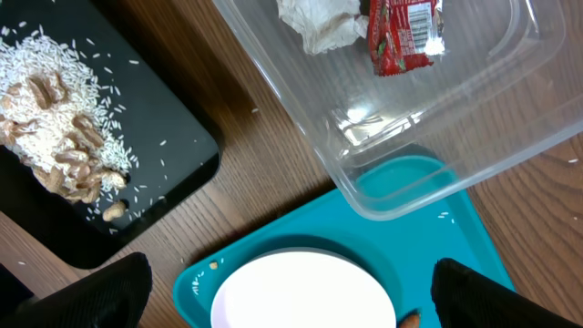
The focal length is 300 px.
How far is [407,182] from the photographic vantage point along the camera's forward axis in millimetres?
264

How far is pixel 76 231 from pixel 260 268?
17.9 cm

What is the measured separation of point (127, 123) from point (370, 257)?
25.6cm

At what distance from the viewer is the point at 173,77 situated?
24.4 cm

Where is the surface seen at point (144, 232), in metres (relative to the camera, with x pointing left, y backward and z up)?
(0.149, -0.297, -0.069)

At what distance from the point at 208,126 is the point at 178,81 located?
0.142 feet

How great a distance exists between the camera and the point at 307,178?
0.884ft

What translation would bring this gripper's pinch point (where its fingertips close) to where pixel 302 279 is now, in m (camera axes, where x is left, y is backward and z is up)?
(-0.012, -0.203, -0.082)

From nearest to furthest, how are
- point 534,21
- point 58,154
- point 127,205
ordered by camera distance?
point 534,21
point 58,154
point 127,205

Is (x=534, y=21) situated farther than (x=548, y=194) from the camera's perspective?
No

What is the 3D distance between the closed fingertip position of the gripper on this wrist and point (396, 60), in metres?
0.157

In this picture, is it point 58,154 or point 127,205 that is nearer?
point 58,154

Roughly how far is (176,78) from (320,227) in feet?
0.602

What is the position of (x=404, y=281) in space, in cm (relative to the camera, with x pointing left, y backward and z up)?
(-11.4, -30.0, -12.0)

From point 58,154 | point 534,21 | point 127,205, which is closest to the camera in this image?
point 534,21

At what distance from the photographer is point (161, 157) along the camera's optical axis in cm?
26.5

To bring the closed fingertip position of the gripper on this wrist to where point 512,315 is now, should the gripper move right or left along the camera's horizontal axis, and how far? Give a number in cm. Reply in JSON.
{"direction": "right", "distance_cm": 4.8}

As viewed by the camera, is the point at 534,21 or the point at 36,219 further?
the point at 36,219

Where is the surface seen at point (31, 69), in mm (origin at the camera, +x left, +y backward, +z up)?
(212, -238, 77)

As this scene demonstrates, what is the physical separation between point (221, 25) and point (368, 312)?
0.302 meters

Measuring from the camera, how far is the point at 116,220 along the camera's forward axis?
11.35 inches

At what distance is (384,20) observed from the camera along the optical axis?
188 mm

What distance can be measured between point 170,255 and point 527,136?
349 millimetres

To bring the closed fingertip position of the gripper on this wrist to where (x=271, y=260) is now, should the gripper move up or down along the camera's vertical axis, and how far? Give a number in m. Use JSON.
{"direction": "down", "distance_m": 0.058}

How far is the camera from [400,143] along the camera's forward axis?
0.823 ft

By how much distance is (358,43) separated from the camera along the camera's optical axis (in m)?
0.226

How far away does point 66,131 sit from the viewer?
0.816ft
